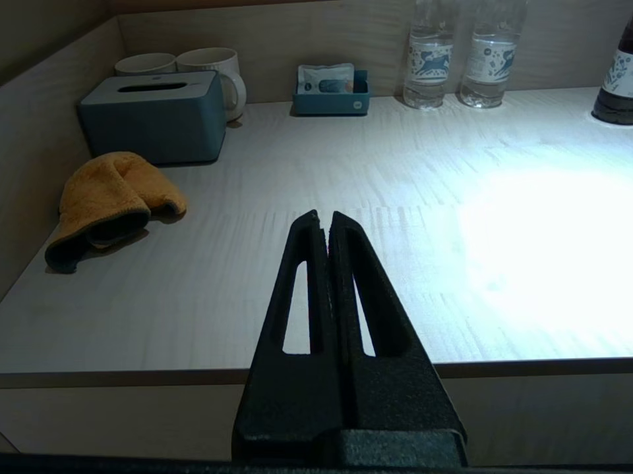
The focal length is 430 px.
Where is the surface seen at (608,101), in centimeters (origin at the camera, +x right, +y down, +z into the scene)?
(40.0, -18.7, 61.4)

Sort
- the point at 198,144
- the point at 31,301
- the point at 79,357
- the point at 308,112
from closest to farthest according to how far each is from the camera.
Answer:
the point at 79,357 → the point at 31,301 → the point at 198,144 → the point at 308,112

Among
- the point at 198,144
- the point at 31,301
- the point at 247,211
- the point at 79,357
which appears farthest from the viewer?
the point at 198,144

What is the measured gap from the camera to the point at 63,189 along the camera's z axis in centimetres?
47.2

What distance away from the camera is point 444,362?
1.037 feet

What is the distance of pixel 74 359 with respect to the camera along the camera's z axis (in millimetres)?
318

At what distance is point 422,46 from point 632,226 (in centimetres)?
36.5

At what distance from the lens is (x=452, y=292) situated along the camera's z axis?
36.9cm

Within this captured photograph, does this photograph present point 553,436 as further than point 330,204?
No

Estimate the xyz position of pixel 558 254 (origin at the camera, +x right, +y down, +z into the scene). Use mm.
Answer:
(221, 16, 406)

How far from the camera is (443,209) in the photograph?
467mm

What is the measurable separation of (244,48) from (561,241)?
52.2 centimetres

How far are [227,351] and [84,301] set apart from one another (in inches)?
5.84

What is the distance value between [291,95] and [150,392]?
1.791 ft

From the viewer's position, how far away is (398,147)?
22.93 inches

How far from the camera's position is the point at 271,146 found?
0.596 m

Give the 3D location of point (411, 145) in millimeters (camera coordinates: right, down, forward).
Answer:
(127, -123, 585)

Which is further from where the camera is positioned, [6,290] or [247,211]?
[247,211]

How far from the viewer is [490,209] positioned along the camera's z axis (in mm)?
466

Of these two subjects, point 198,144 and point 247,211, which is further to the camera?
point 198,144

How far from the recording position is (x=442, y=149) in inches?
22.68

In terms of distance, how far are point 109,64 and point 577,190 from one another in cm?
62.8

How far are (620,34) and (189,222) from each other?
2.329 ft
